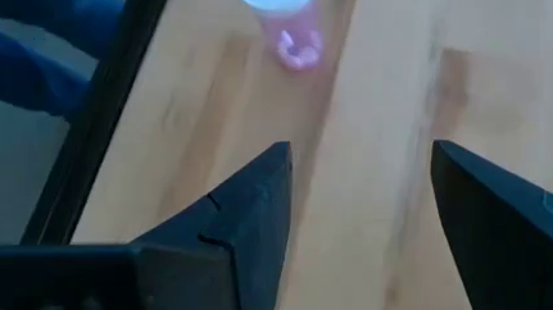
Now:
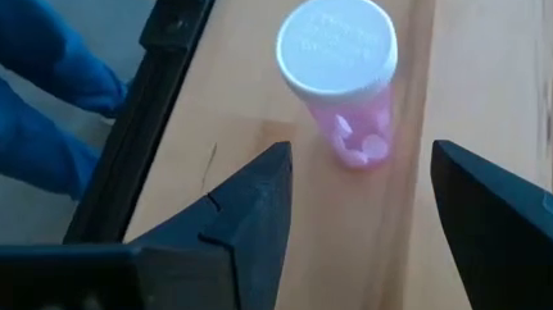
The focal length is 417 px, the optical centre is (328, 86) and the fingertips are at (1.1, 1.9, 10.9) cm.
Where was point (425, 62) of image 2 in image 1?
[352, 0]
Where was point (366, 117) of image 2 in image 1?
[303, 32]
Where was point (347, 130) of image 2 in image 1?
[289, 42]
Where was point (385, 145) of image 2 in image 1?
[316, 54]
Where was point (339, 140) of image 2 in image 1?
[283, 48]
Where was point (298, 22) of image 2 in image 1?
out of view
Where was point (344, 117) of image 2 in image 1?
[287, 32]
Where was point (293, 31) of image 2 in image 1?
out of view
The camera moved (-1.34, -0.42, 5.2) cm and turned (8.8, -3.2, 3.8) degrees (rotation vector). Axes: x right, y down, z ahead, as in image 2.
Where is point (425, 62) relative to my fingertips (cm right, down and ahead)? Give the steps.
In image 1: (352, 0)
Lens distortion: small
With the camera's turn undone = (352, 0) rotated by (-8.8, 3.2, -3.8) degrees = (371, 63)
Shift in x = 371 - 425 = -54 px
Pixels from centre = 371 - 328 = 43 px
Depth = (focal length · move right - pixels from centre · move ahead) / shift = (417 · (-1.34) - 43 · 5.2) / (-54) = (-558.78 - 223.6) / (-54) = -782.38 / (-54) = 14.5 cm
Right of the camera = (x - centre x) · depth / focal length = (425 - 328) · 14.5 / 417 = 3.4 cm
Down from the camera = (y - centre y) · depth / focal length = (62 - 86) · 14.5 / 417 = -0.8 cm
Offset = (right, down, depth) - fingertips = (3.4, -0.8, 14.5) - (1.1, 1.9, 10.9) = (2.3, -2.7, 3.6) cm
If I closed now, would that point be between the fingertips? no
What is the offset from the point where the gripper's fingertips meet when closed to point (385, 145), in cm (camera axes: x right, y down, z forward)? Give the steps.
In image 1: (316, 54)
Lens distortion: small
With the camera's turn undone = (316, 54) rotated by (-8.8, 3.2, -3.8) degrees = (339, 118)
Shift in x = 339 - 385 = -46 px
Pixels from centre = 339 - 328 = 11 px
Depth = (focal length · move right - pixels from centre · move ahead) / shift = (417 · (-1.34) - 11 · 5.2) / (-46) = (-558.78 - 57.2) / (-46) = -615.98 / (-46) = 13.4 cm
Right of the camera = (x - centre x) · depth / focal length = (385 - 328) · 13.4 / 417 = 1.8 cm
Down from the camera = (y - centre y) · depth / focal length = (145 - 86) · 13.4 / 417 = 1.9 cm
Offset = (right, down, depth) - fingertips = (1.8, 1.9, 13.4) - (1.1, 1.9, 10.9) = (0.7, 0.0, 2.5) cm
If I closed now, would that point be between the fingertips? no
